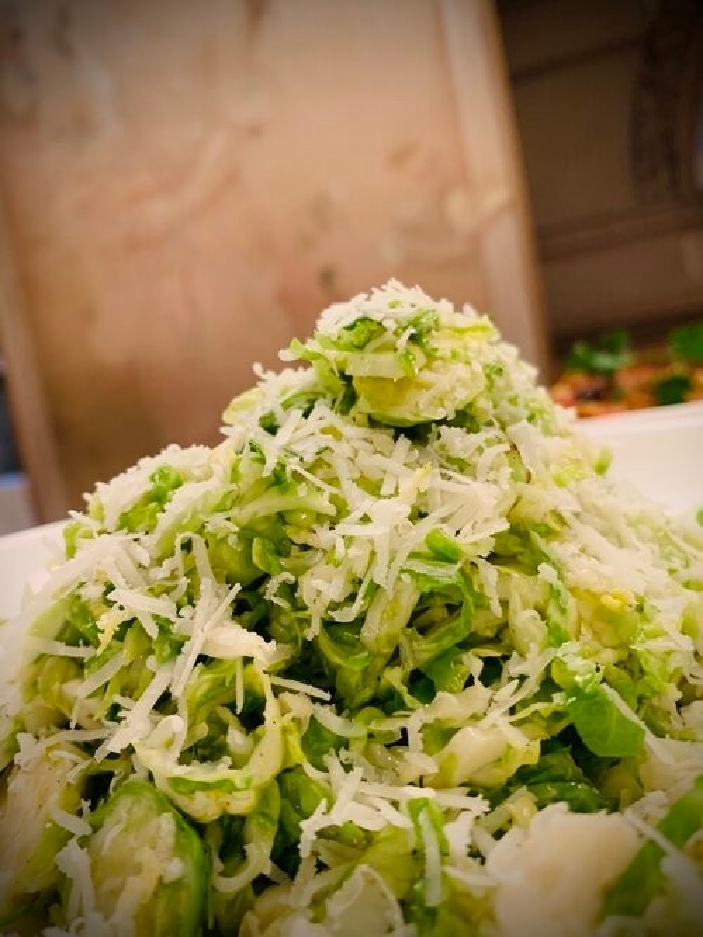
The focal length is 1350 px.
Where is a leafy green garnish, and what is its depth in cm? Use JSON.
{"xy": [601, 354], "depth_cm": 67.3}
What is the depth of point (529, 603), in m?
0.404
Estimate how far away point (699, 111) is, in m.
0.994
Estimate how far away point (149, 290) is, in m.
0.755
